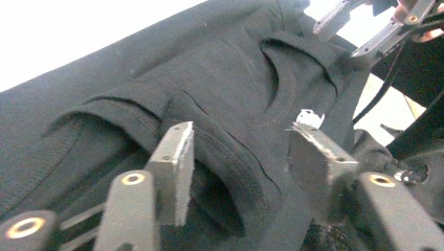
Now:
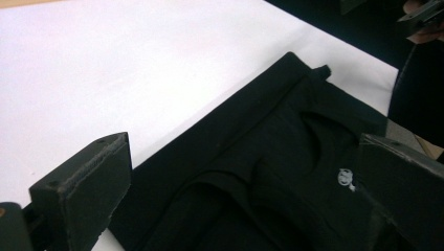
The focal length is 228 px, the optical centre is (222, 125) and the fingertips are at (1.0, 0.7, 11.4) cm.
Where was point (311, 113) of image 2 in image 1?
[273, 40]
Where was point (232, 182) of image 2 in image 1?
[133, 113]
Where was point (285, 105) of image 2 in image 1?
[239, 29]
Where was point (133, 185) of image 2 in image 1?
out of view
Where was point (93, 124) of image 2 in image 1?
out of view
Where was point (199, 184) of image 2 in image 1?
[78, 114]
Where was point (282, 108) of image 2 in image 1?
[233, 32]
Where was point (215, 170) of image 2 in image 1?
[109, 98]
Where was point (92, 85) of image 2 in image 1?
out of view
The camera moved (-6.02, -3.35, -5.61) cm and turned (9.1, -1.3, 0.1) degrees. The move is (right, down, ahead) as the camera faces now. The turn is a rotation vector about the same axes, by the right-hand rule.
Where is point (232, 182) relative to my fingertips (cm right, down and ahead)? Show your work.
In image 1: (133, 113)
Lens distortion: small
With the camera's turn undone = (133, 113) rotated by (-9.1, 1.3, -0.1) degrees = (139, 149)
Parallax in x = 139 - 232 = -93 px
Pixels from centre = 139 - 222 = -83 px
Depth = (focal length * move right - pixels from centre * move ahead) / parallax = (228 * (-6.02) - (-83) * (-5.61)) / (-93) = (-1372.56 - 465.63) / (-93) = -1838.19 / (-93) = 19.8 cm
Right of the camera = (x - centre x) * depth / focal length = (232 - 222) * 19.8 / 228 = 0.9 cm
Down from the camera = (y - centre y) * depth / focal length = (182 - 125) * 19.8 / 228 = 5.0 cm
From the fingertips = (right, down, depth) - fingertips = (0.9, 5.0, 19.8) - (1.0, 0.7, 11.4) = (-0.1, 4.3, 8.4) cm
Would the fingertips close on that exact spot? no
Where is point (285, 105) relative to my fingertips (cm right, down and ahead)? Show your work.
In image 1: (239, 29)
Lens distortion: small
With the camera's turn undone = (239, 29) rotated by (-9.1, 1.3, -0.1) degrees = (243, 69)
Parallax in x = 243 - 285 = -42 px
Pixels from centre = 243 - 222 = 21 px
Depth = (focal length * move right - pixels from centre * move ahead) / parallax = (228 * (-6.02) - 21 * (-5.61)) / (-42) = (-1372.56 - (-117.81)) / (-42) = -1254.75 / (-42) = 29.9 cm
Right of the camera = (x - centre x) * depth / focal length = (285 - 222) * 29.9 / 228 = 8.3 cm
Down from the camera = (y - centre y) * depth / focal length = (105 - 125) * 29.9 / 228 = -2.6 cm
From the fingertips = (right, down, depth) - fingertips = (8.3, -2.6, 29.9) - (1.0, 0.7, 11.4) = (7.3, -3.3, 18.5) cm
Would the fingertips close on that exact spot? no
